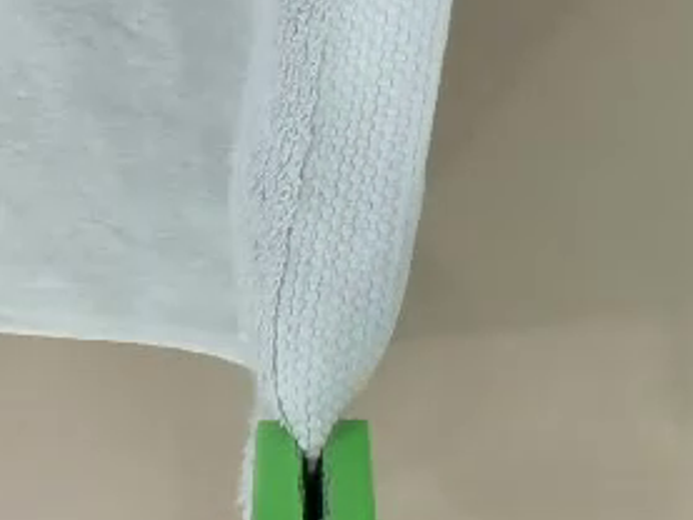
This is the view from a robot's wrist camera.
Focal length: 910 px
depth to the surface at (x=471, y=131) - 25cm
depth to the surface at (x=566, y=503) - 28cm
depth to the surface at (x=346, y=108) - 14cm
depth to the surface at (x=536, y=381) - 27cm
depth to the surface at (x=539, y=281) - 26cm
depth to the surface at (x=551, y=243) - 26cm
